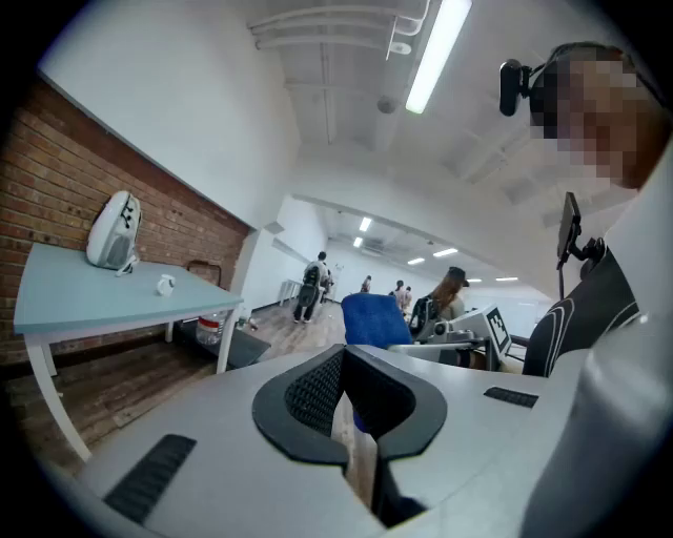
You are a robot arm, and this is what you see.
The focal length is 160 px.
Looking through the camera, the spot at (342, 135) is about 2.13 m away.
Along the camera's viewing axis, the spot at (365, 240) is 5.87 m out.
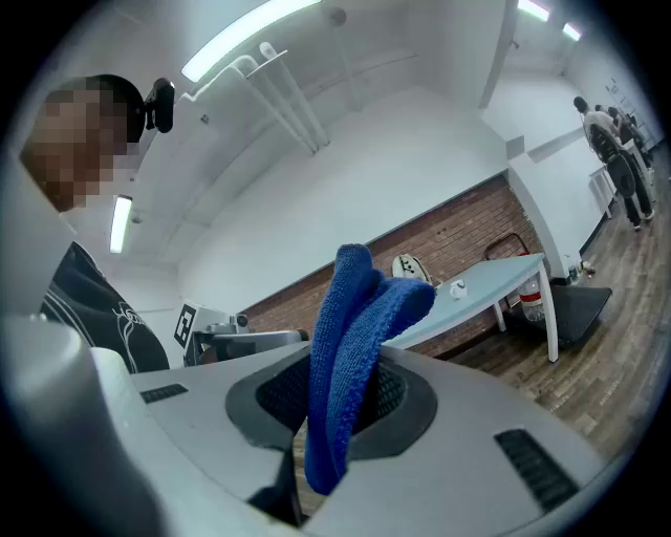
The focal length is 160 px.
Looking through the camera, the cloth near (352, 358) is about 0.08 m away.
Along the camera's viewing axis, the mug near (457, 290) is 0.76 m out.
